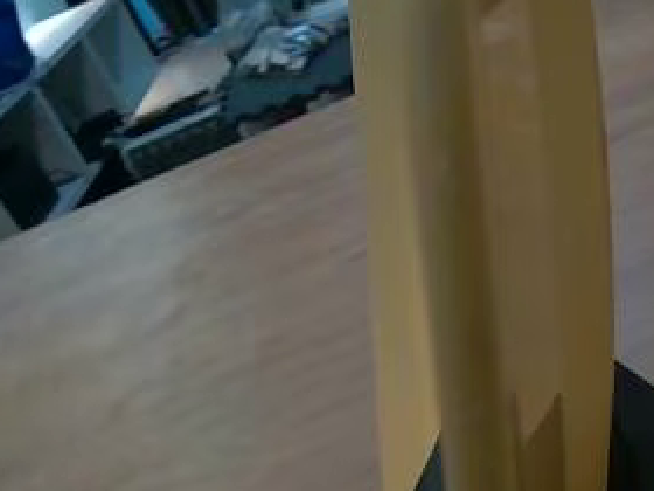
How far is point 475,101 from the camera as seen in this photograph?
7.1cm

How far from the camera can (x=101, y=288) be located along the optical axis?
1.569 ft

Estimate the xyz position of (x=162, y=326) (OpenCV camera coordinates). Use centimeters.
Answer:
(-6.8, 3.4, 40.9)

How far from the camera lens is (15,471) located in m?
0.356

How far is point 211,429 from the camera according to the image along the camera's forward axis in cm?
31.9

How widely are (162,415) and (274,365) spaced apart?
0.044 meters

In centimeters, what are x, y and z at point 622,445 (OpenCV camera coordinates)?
(2.5, 1.7, 7.6)

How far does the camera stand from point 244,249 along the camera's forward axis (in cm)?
44.4

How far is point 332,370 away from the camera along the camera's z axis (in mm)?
315

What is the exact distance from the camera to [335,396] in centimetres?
30.2

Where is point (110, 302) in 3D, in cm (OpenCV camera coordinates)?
(-9.9, 2.7, 45.7)

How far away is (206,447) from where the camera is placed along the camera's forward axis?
311 millimetres

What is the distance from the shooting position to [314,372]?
0.319 m
